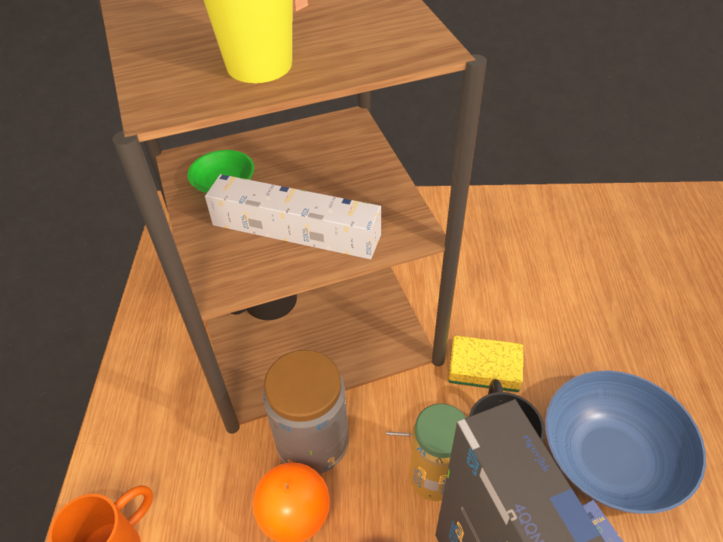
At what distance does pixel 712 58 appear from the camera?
97.93 inches

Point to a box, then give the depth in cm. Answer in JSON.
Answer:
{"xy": [295, 215], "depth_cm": 65.7}

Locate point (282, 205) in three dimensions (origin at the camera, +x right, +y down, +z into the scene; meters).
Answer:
(-0.083, -0.069, 0.665)

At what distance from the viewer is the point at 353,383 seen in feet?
2.716

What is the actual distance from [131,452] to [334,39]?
1.796 ft

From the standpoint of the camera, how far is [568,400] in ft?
2.553

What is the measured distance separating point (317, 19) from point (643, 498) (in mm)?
616

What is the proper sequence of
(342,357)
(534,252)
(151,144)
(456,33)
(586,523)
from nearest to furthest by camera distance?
(586,523)
(151,144)
(342,357)
(534,252)
(456,33)

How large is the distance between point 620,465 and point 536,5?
8.288 ft

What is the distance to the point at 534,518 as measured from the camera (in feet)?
1.488

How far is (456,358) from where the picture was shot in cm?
82.5

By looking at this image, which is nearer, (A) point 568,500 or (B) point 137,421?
(A) point 568,500

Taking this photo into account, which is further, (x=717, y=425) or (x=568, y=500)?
(x=717, y=425)

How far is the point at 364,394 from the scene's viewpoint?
825mm

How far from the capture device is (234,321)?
899 millimetres

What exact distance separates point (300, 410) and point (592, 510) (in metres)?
0.315

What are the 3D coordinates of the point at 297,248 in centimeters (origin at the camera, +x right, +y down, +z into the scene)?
(-6.9, -2.5, 68.7)

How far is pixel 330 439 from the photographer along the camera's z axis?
0.702 metres
